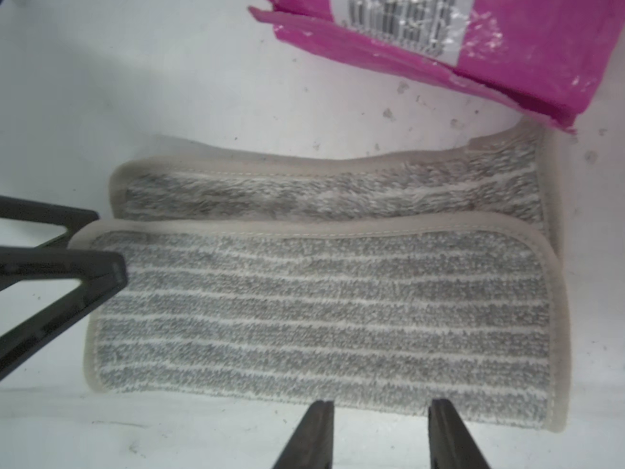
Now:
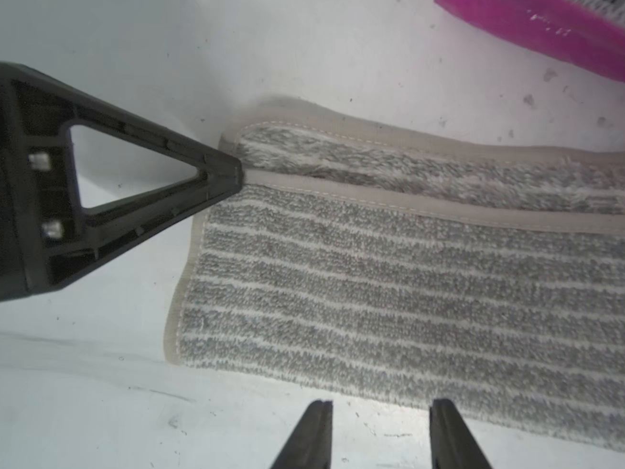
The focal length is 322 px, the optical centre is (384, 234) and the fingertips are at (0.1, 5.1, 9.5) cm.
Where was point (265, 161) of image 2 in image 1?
[154, 203]
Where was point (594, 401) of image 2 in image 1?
[450, 382]
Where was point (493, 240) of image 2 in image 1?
[351, 250]
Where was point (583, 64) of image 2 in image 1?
[413, 78]
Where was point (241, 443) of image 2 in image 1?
[191, 459]
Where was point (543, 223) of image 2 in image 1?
[392, 228]
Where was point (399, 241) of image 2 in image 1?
[274, 260]
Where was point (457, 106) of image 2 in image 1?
[327, 129]
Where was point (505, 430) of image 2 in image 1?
[383, 416]
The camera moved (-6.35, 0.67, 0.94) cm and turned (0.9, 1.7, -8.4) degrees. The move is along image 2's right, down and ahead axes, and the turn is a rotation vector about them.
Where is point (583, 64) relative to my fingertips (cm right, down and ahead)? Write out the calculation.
In image 1: (413, 78)
Lens distortion: small
With the camera's turn undone = (413, 78) rotated by (-0.9, -1.7, 8.4) degrees = (425, 90)
Parallax in x = 425 - 583 = -158 px
Pixels from centre = 425 - 384 = 41 px
Depth = (focal length × move right - pixels from centre × move ahead) / parallax = (322 × (-6.35) - 41 × 0.94) / (-158) = (-2044.7 - 38.54) / (-158) = -2083.24 / (-158) = 13.2 cm
Right of the camera ≈ 8.2 cm
Down from the camera ≈ -6.5 cm
From the fingertips = (right, down, depth) - fingertips = (8.2, -6.5, 13.2) - (0.1, 5.1, 9.5) = (8.1, -11.6, 3.7) cm
Is that point where the fingertips would close? no
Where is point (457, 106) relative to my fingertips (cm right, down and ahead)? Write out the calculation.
In image 1: (327, 129)
Lens distortion: small
With the camera's turn undone = (327, 129) rotated by (-0.9, -1.7, 8.4) degrees = (333, 126)
Parallax in x = 333 - 457 = -124 px
Pixels from centre = 333 - 384 = -51 px
Depth = (focal length × move right - pixels from centre × move ahead) / parallax = (322 × (-6.35) - (-51) × 0.94) / (-124) = (-2044.7 - (-47.94)) / (-124) = -1996.76 / (-124) = 16.1 cm
Right of the camera ≈ 3.7 cm
Down from the camera ≈ -5.9 cm
From the fingertips = (right, down, depth) - fingertips = (3.7, -5.9, 16.1) - (0.1, 5.1, 9.5) = (3.6, -11.0, 6.6) cm
Is that point where the fingertips would close? no
